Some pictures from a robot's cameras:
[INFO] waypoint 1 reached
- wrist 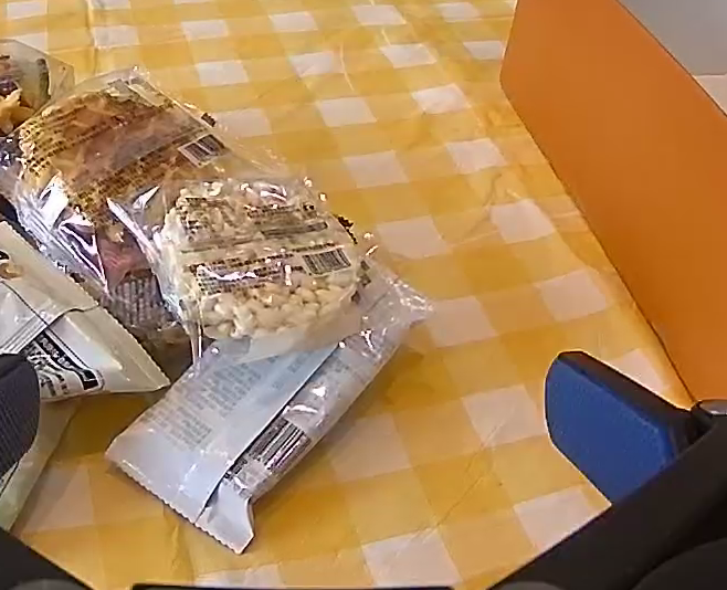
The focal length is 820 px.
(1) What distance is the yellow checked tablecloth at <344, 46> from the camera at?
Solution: 20.9 inches
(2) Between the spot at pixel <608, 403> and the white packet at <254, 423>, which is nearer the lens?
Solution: the spot at pixel <608, 403>
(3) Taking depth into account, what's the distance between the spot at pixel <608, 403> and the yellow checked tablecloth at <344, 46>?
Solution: 17.7 inches
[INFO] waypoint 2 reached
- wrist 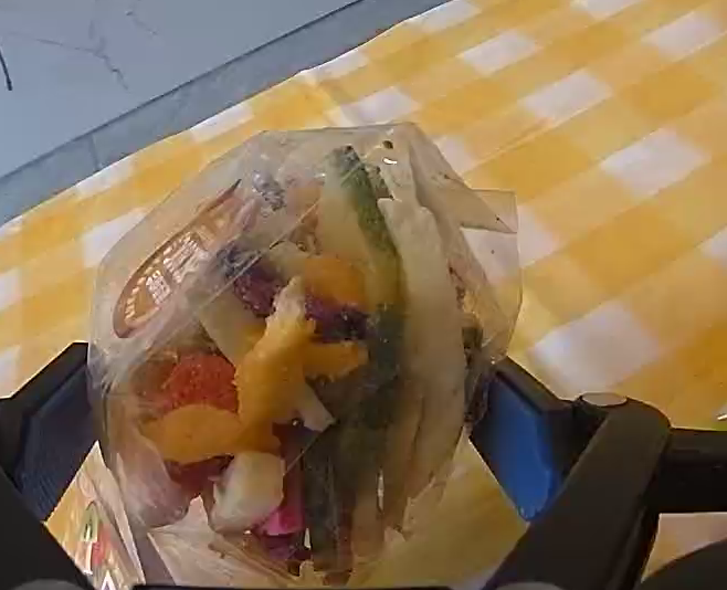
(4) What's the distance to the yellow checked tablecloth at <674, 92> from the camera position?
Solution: 11.3 inches
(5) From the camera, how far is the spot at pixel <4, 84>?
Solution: 48.6 inches
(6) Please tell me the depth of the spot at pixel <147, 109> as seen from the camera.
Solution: 52.8 inches
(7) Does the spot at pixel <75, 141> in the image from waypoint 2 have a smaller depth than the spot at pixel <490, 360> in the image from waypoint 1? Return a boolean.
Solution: false
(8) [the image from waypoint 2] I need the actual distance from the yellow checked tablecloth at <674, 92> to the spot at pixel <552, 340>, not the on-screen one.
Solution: 4.8 inches
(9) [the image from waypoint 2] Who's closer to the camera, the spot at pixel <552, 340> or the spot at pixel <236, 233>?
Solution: the spot at pixel <236, 233>
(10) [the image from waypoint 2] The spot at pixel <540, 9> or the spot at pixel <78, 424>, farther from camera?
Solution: the spot at pixel <540, 9>
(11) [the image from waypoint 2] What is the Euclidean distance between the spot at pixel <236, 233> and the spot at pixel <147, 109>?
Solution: 51.0 inches
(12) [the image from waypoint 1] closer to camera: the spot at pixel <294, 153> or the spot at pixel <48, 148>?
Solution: the spot at pixel <48, 148>
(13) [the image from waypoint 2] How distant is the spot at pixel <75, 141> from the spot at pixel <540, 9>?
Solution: 44.8 inches
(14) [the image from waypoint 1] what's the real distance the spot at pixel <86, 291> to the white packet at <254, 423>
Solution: 3.4 inches
